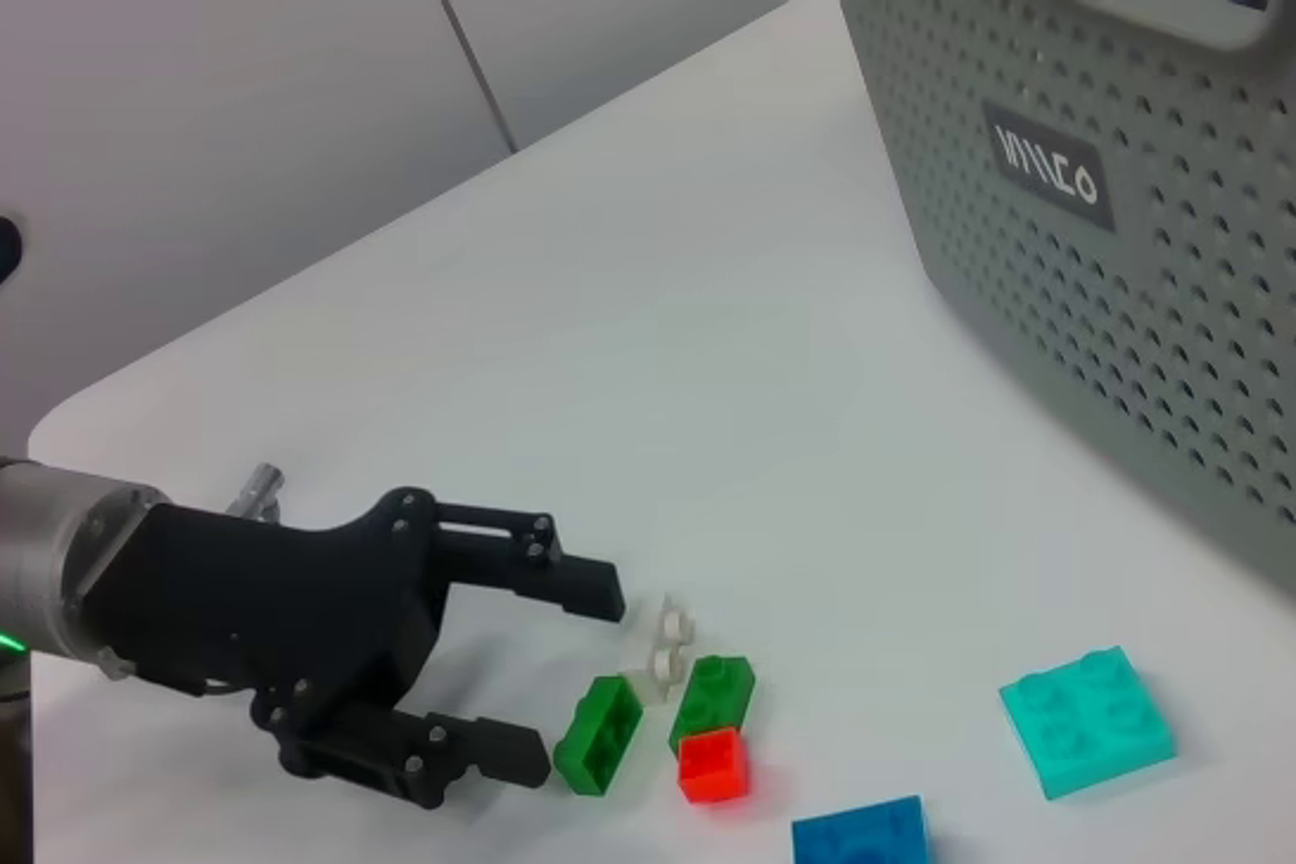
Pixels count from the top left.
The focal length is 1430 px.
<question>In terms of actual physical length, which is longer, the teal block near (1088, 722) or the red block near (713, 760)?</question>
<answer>teal block</answer>
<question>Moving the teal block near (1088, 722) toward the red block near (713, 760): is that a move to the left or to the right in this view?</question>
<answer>left</answer>
